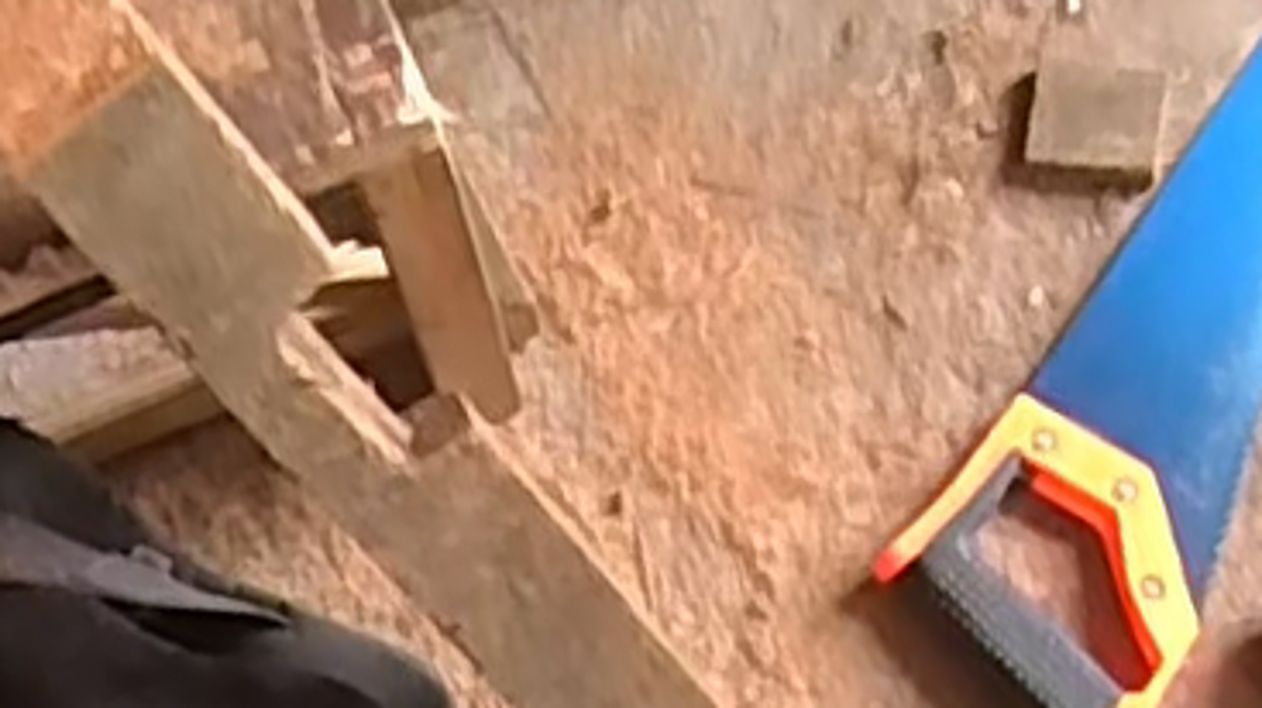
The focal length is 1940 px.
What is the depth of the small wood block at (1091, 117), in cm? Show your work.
Edge pixels: (1018, 125), (1164, 125)
Real size ≈ 6.4 cm
Size in the image = 1164 − 1018 = 146 px
Distance = focal length × real size / size in the image = 1940 × 6.4 / 146 = 85.0 cm
